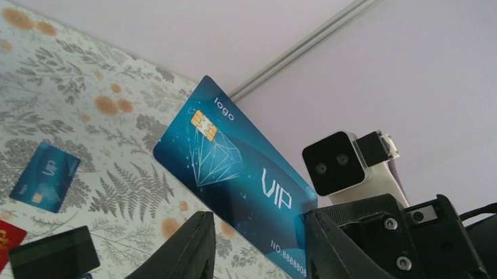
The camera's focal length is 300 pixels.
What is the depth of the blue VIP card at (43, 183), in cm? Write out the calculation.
True size ≈ 8.0 cm
Edges: (33, 205), (59, 149)
Size in the image = √((59 - 33)² + (205 - 149)²) = 62 px
Depth = focal length · true size / size in the image = 300 · 8.0 / 62 = 38.7 cm
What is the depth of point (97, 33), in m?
0.563
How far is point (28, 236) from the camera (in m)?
0.317
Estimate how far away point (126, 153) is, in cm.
48.5
